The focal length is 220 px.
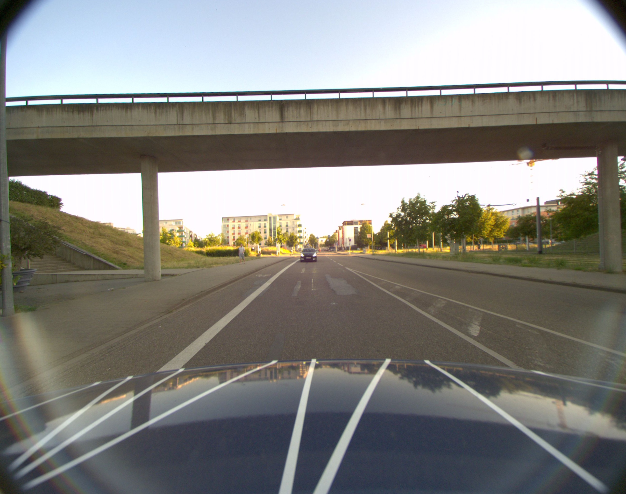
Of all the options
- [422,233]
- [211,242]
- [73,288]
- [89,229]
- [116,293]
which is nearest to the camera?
[116,293]

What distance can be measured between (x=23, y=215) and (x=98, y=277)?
37.7ft

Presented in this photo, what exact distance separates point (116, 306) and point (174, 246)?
26.9 meters

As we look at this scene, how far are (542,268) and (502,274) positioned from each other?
350 cm

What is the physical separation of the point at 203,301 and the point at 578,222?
3579 centimetres

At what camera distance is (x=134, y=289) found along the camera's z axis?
28.1 ft

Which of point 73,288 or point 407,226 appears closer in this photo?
point 73,288

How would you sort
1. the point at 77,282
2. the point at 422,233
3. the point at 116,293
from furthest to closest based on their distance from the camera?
1. the point at 422,233
2. the point at 77,282
3. the point at 116,293

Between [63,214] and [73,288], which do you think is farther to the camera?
[63,214]

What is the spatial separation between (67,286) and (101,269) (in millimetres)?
4562

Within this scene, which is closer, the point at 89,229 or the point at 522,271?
the point at 522,271

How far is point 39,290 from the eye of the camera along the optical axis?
948 cm

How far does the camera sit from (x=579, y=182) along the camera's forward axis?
23.1m

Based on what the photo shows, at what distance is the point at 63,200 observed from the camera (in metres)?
20.9

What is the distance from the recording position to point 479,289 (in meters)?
8.01

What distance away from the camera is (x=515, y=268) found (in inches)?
508

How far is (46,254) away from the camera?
8851 millimetres

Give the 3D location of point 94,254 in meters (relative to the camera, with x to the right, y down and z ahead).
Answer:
(-15.21, 0.35, 15.18)

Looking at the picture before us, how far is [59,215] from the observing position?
62.2 ft

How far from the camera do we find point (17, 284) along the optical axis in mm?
5113

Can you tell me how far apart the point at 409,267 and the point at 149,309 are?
1515 cm

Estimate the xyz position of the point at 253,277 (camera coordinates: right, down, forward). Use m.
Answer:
(-3.34, 1.52, 12.07)

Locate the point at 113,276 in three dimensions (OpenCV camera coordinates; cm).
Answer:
(-1033, 137, 1134)
